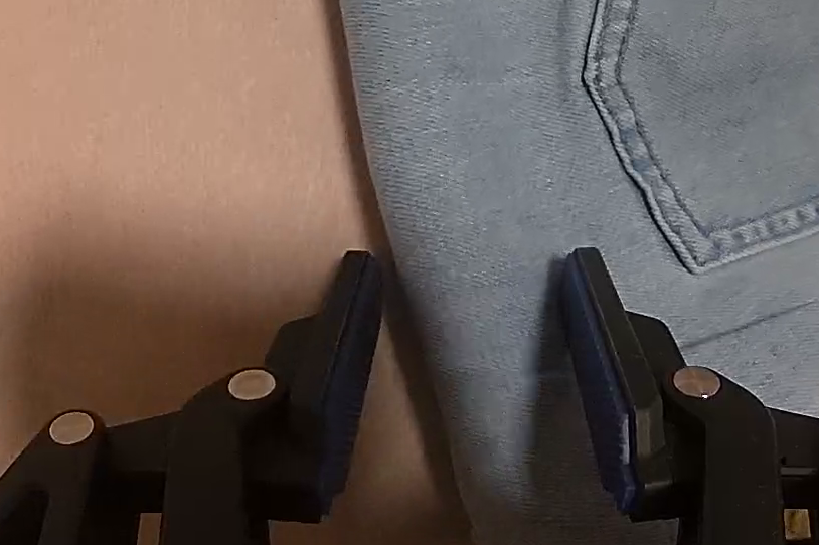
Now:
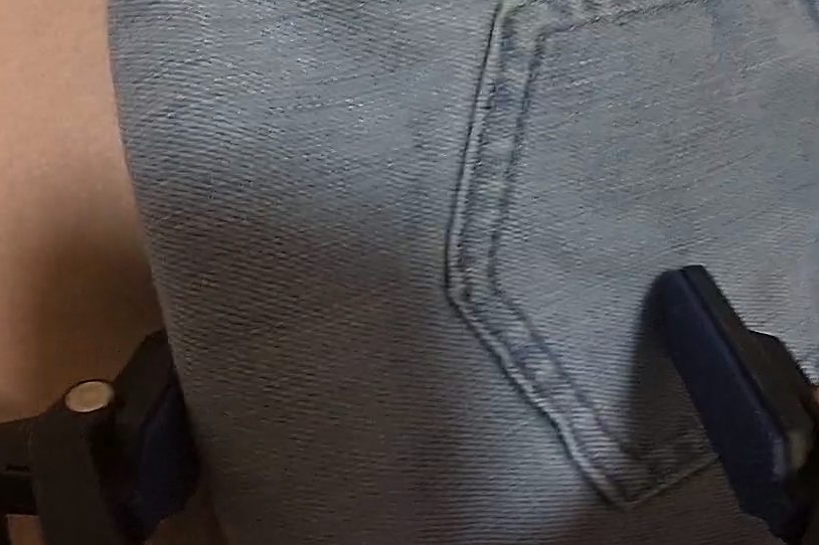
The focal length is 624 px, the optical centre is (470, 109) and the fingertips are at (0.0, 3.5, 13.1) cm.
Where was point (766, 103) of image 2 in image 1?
out of view
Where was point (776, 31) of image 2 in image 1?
out of view
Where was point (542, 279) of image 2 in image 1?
[653, 80]
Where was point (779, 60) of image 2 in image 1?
out of view
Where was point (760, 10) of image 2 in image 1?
out of view
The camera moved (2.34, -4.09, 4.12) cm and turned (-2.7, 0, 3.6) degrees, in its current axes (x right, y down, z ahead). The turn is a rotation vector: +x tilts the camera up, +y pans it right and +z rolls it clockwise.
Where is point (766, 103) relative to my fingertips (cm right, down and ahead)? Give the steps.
Match in image 1: out of view, so can't triangulate
Estimated depth ≈ 11.2 cm
Right of the camera ≈ 5.8 cm
Down from the camera ≈ -0.1 cm
From the fingertips = (right, down, depth) − fingertips = (5.8, -0.1, 11.2) − (0.0, 3.5, 13.1) = (5.8, -3.6, -1.9) cm
Is that point where the fingertips would close? no
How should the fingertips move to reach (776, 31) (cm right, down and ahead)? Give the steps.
Match in image 1: out of view, so can't triangulate
Estimated depth ≈ 11.3 cm
Right of the camera ≈ 6.1 cm
Down from the camera ≈ -1.6 cm
From the fingertips = (right, down, depth) − fingertips = (6.1, -1.6, 11.3) − (0.0, 3.5, 13.1) = (6.1, -5.1, -1.8) cm
Is that point where the fingertips would close? no
